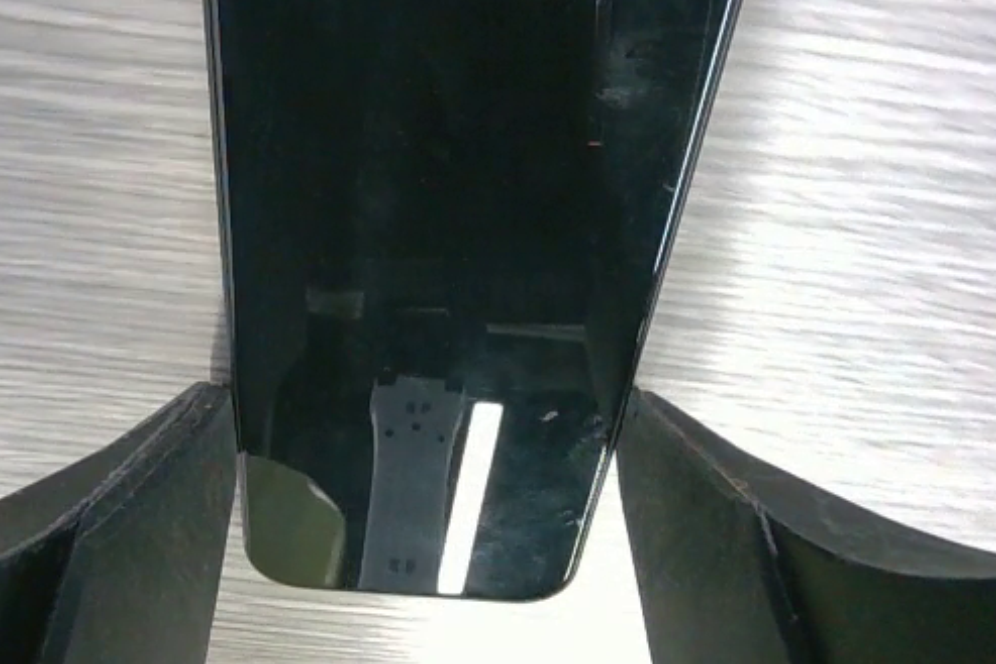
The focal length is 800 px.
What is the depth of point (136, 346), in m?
0.148
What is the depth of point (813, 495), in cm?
9.3
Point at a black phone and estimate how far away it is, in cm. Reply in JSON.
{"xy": [469, 29], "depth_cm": 10.7}
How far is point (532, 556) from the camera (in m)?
0.161
